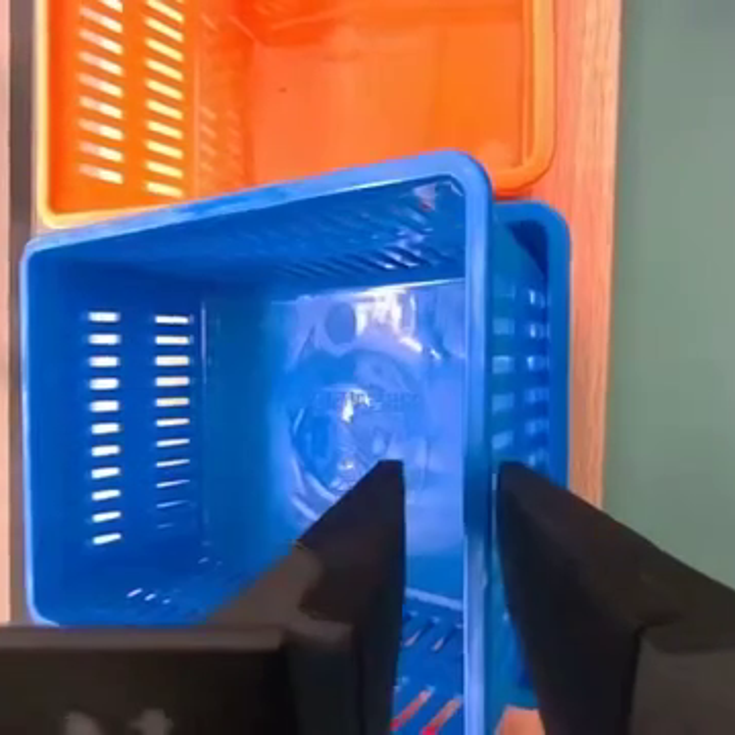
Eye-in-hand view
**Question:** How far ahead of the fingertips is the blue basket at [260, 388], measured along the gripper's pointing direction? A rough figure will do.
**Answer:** 0.13 meters

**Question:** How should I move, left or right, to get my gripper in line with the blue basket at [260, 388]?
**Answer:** left

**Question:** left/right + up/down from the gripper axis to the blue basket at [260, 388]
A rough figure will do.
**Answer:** left 0.06 meters and down 0.03 meters

